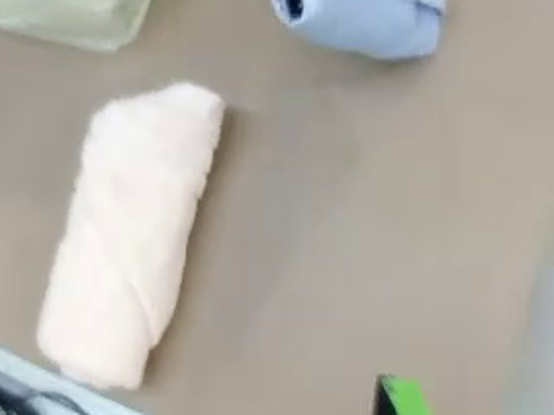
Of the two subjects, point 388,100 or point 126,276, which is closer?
point 126,276

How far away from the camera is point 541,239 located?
51.7cm

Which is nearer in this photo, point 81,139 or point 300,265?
point 300,265

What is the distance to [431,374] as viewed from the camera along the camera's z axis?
0.523 metres

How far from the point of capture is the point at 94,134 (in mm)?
527

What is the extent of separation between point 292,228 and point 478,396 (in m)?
0.194

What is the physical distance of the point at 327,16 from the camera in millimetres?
397

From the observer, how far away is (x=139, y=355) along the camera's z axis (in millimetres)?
520

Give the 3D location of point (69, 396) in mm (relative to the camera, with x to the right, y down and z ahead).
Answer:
(-220, 206, 729)

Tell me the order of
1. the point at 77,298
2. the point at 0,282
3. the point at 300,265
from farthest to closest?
the point at 0,282
the point at 300,265
the point at 77,298

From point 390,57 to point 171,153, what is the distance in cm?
17.6

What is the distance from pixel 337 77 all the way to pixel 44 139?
10.41 inches

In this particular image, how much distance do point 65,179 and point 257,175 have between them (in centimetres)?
17.1

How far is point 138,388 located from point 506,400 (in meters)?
1.007

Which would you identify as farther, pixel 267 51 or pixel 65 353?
pixel 267 51

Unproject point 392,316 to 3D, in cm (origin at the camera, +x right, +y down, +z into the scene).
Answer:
(8.8, 8.2, 53.3)

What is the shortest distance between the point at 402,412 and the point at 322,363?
1.364 ft

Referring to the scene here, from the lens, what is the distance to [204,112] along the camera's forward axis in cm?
51.7

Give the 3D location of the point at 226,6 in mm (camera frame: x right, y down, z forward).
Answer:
(-41, -171, 590)

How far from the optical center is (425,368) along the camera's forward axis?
0.524 meters

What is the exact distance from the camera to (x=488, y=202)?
52.8 centimetres

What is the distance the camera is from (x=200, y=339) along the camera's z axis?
1.837ft

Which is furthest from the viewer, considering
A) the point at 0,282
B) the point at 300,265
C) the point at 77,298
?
the point at 0,282
